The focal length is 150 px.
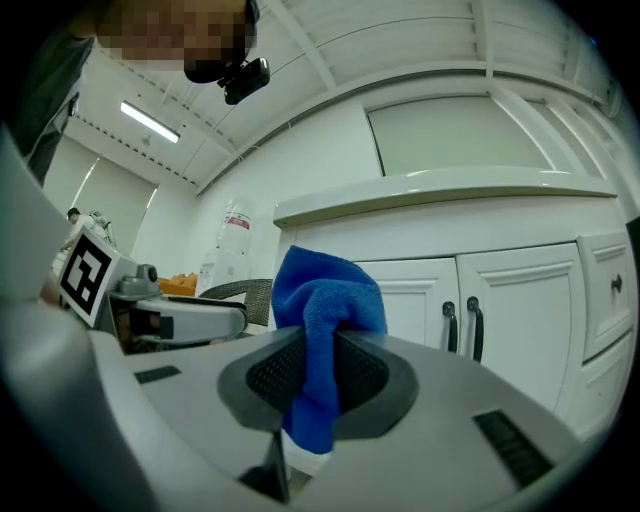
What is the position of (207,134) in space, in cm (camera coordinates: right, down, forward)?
(-181.3, -191.3, 170.1)

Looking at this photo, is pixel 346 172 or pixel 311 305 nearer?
pixel 311 305

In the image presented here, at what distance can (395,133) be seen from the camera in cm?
108.7

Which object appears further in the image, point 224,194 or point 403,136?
point 224,194

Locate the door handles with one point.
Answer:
(477,330)

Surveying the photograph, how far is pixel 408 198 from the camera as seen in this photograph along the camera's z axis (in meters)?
0.22

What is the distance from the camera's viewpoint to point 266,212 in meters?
1.31

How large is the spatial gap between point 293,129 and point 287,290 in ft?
7.74

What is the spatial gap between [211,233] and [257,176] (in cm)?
105.4

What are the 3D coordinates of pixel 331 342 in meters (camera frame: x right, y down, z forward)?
(0.008, 0.061, 0.094)

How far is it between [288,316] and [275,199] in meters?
1.37

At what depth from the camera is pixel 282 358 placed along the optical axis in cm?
7.1

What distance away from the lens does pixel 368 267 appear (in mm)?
240

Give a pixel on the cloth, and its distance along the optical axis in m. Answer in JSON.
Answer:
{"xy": [325, 316], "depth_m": 0.096}

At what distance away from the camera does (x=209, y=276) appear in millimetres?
873

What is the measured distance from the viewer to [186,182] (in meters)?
2.71

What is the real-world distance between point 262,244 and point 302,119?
1.90m

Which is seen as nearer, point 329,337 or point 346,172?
point 329,337

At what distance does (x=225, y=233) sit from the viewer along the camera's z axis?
1050 mm
